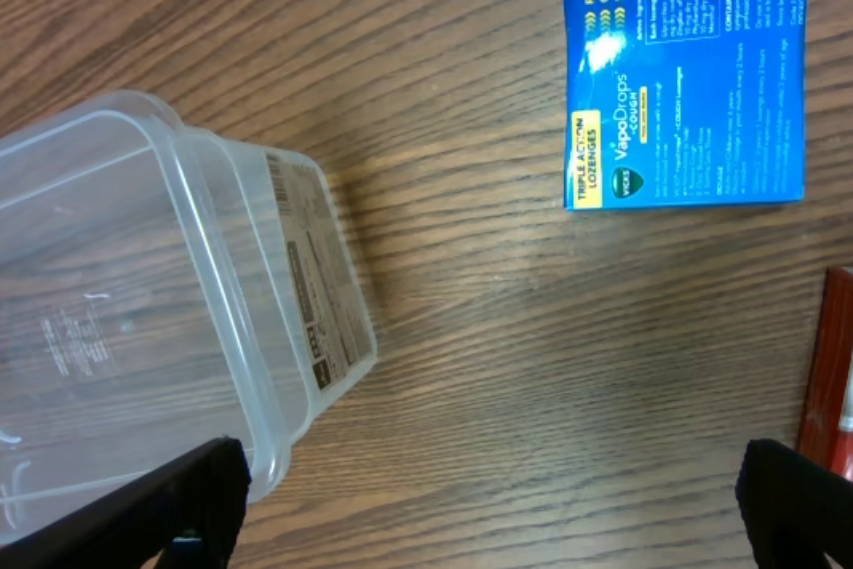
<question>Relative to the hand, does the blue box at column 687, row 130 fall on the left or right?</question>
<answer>Right</answer>
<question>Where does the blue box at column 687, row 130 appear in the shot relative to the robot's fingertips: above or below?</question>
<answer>Above</answer>
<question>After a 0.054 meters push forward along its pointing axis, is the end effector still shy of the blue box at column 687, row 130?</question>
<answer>Yes</answer>
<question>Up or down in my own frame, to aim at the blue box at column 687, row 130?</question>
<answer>Up</answer>
